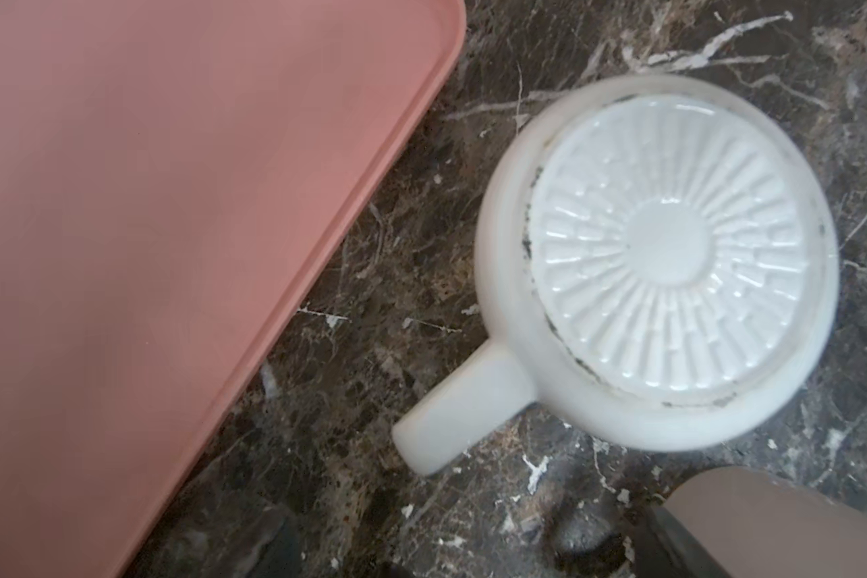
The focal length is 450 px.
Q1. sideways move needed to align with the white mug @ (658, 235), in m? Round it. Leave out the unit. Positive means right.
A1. 0.05

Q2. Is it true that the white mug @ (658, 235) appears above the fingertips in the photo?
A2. yes

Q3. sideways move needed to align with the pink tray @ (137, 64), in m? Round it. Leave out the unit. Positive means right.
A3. -0.15

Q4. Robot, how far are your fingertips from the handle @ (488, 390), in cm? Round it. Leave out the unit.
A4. 3

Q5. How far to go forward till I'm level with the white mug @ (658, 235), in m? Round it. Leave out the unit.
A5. 0.04

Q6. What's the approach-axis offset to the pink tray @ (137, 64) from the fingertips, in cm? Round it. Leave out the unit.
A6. 16

